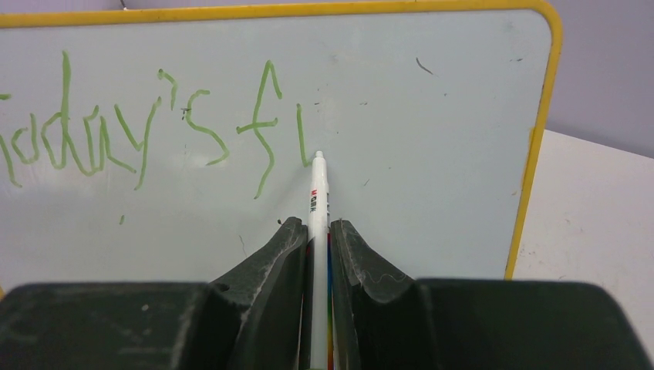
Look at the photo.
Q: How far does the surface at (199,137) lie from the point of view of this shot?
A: 18.6 centimeters
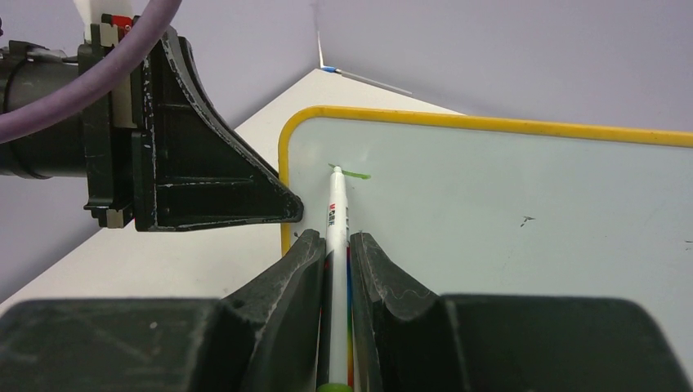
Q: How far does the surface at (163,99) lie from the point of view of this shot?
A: 16.8 centimeters
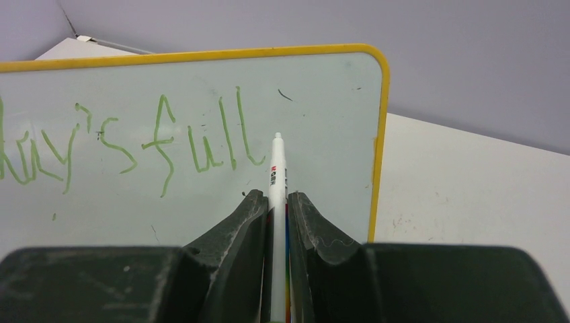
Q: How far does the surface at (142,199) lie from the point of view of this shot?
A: 22.5 centimeters
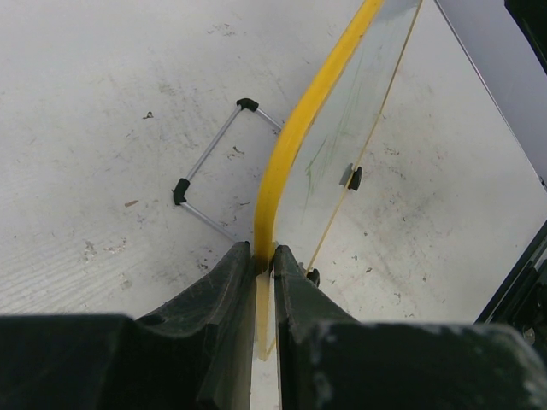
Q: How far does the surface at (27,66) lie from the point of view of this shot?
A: 32.4 centimeters
